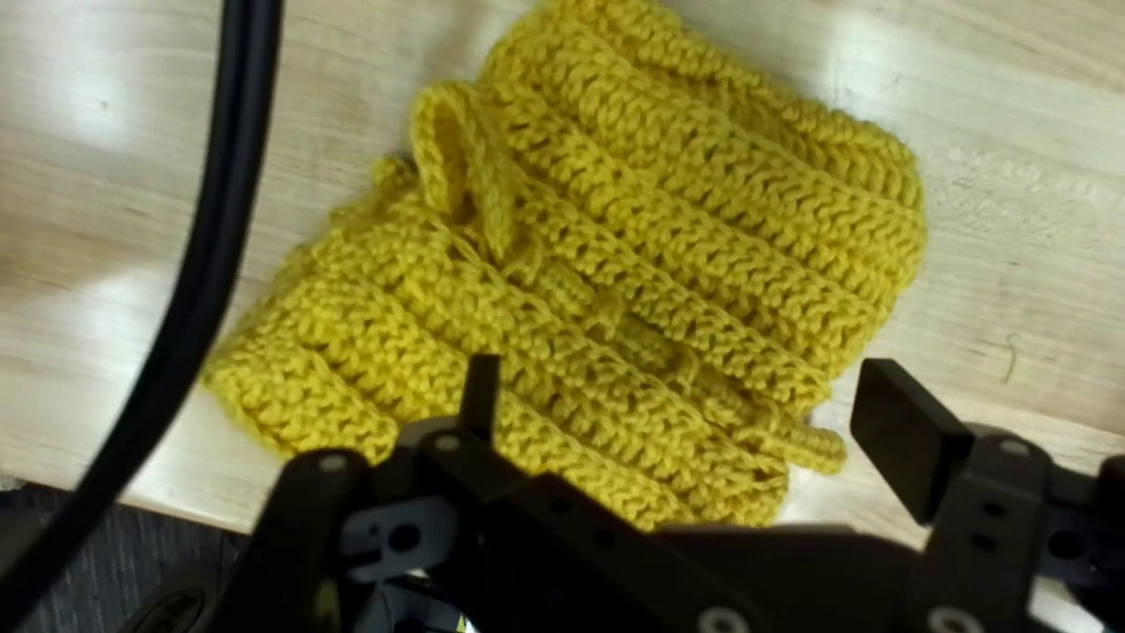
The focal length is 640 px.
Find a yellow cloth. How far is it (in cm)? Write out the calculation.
Pixel: (646, 231)
Opposite edges: (375, 175), (806, 415)
Span in the image = sqrt((806 - 375)**2 + (415 - 175)**2) = 493 px
True span ~ 15.6 cm
Depth = focal length * true span / span in the image = 640 * 15.6 / 493 = 20.3 cm
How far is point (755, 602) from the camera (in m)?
0.08
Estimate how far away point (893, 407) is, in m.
0.14
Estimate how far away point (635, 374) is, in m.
0.19
